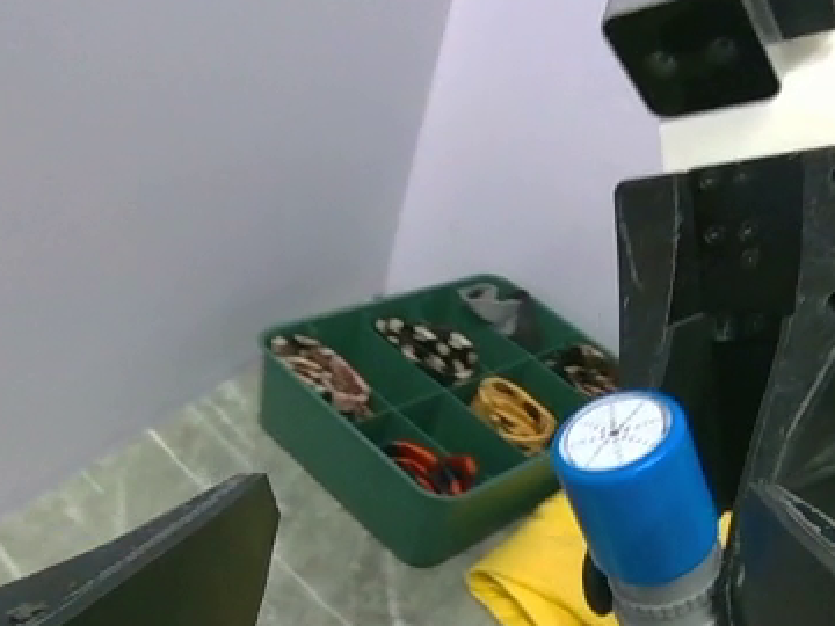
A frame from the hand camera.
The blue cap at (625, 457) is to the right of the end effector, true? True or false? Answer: True
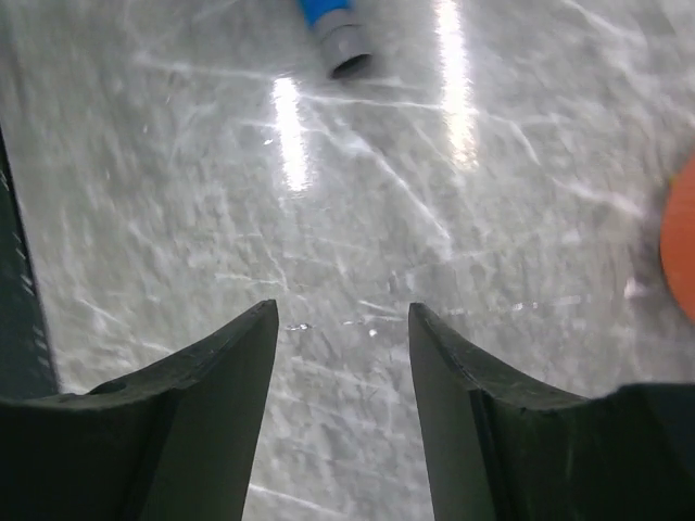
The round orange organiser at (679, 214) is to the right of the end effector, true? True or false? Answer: True
